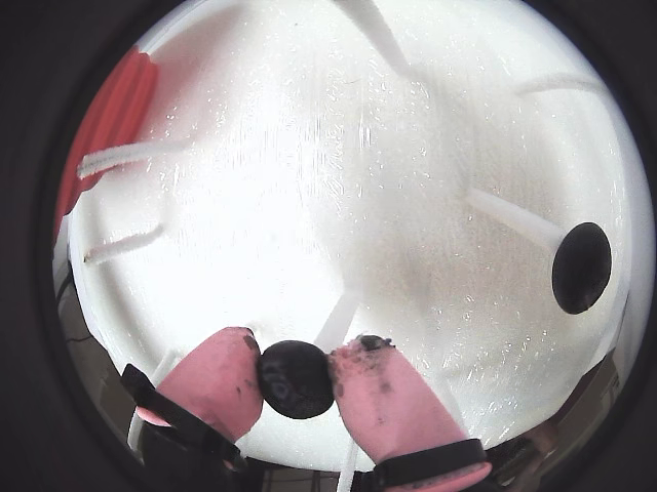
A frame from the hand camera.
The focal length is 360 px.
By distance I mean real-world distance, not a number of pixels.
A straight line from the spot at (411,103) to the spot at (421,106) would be 0.005 m long.
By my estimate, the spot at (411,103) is 0.168 m from the camera.
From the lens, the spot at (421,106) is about 0.168 m away.
